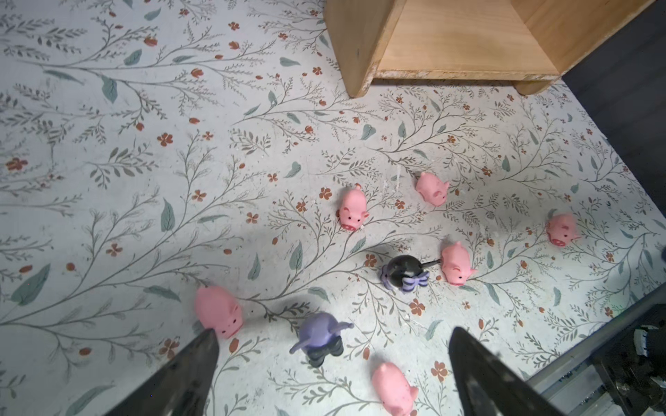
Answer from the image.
Compare the spot at pixel <87, 110> with the lavender-hooded figurine located at <321, 335>: which one is closer to the camera? Use a full sentence.

In this photo, of the spot at pixel <87, 110> and the lavender-hooded figurine located at <321, 335>, the one closer to the camera is the lavender-hooded figurine located at <321, 335>.

Compare the spot at pixel <454, 84> with the spot at pixel <311, 249>: which one is closer to the camera? Use a full sentence.

In this photo, of the spot at pixel <454, 84> and the spot at pixel <311, 249>, the one closer to the camera is the spot at pixel <311, 249>.

Compare the spot at pixel <75, 162> with the spot at pixel <68, 323>: which one is closer to the camera? Use a full sentence.

In this photo, of the spot at pixel <75, 162> and the spot at pixel <68, 323>, the one closer to the camera is the spot at pixel <68, 323>.

So how far away from us is the spot at pixel <429, 236> in this picture? Use a full sentence.

As far as I can tell, the spot at pixel <429, 236> is 31.5cm from the camera.

Estimate, in the real 3D scene, the distance from the spot at pixel <454, 84> to the lavender-hooded figurine located at <321, 335>. Use a full sentence.

Measured point to point, the spot at pixel <454, 84> and the lavender-hooded figurine located at <321, 335> are 47.3cm apart.

Give the depth of the spot at pixel <546, 313> relative to the camera. Use a full sentence.

The spot at pixel <546, 313> has a depth from the camera of 31.7cm.

How far is it from the spot at pixel <75, 162> over to the spot at pixel <87, 110>? Use a full sentence.

The segment joining the spot at pixel <75, 162> and the spot at pixel <87, 110> has a length of 6.4cm.

